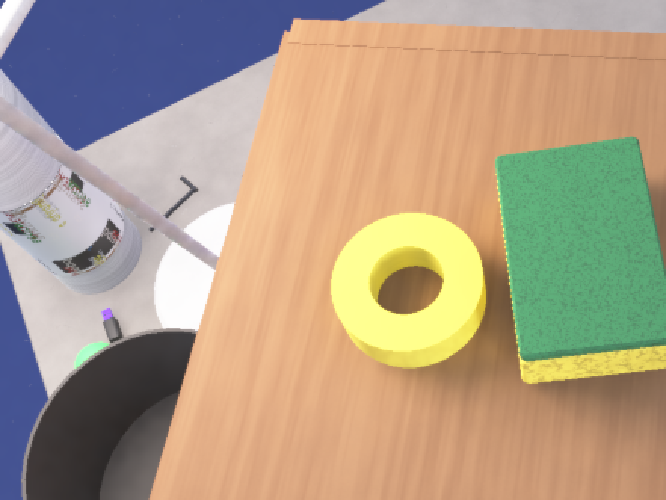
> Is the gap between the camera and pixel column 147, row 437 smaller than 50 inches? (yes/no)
yes
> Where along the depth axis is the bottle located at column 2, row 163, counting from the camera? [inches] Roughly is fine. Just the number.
28
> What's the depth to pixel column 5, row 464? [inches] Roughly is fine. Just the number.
59
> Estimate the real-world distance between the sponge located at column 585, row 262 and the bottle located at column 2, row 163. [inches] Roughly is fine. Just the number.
20
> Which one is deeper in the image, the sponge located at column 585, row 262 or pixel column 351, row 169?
pixel column 351, row 169
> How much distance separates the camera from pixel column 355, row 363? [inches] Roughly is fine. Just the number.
15
